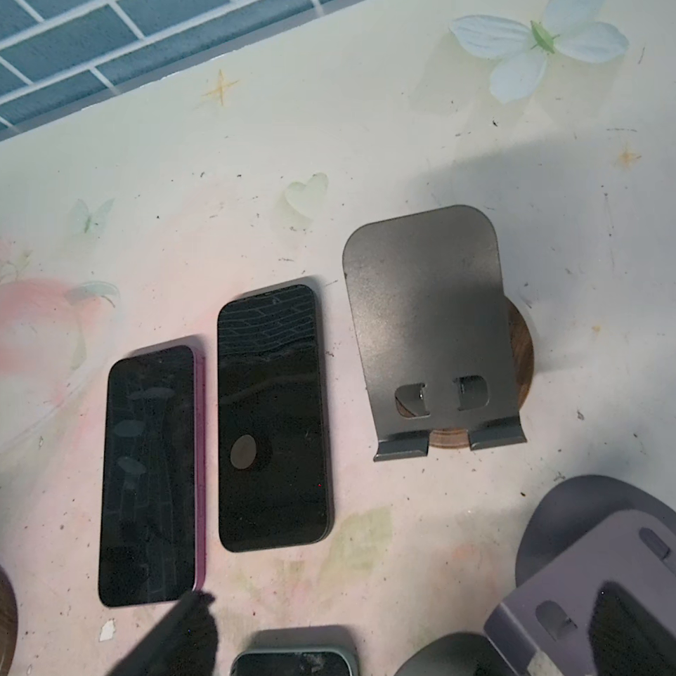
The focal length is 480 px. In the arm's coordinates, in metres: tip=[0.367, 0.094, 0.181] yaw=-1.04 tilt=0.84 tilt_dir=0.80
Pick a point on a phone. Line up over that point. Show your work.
Phone: pixel (269, 362)
Going straight down, the gripper lands at: (483, 553)
Gap right in the picture ≈ -0.127 m
Gap up in the picture ≈ 0.104 m
Picture right, in the arm's axes = (cos(yaw), sin(yaw)) = (cos(-1.04), sin(-1.04)) = (0.506, -0.862)
Picture up, in the arm's axes = (-sin(yaw), cos(yaw)) = (0.862, 0.506)
Move = gap right × picture right + gap up × picture up = -0.127 × (0.506, -0.862) + 0.104 × (0.862, 0.506) = (0.025, 0.162) m
Goal = tip + move = (0.367, 0.094) + (0.025, 0.162) = (0.392, 0.256) m
Length of the move = √(0.025² + 0.162²) = 0.164 m
Lined up before moving (within 0.02 m)? 0.164 ≥ 0.02, so no
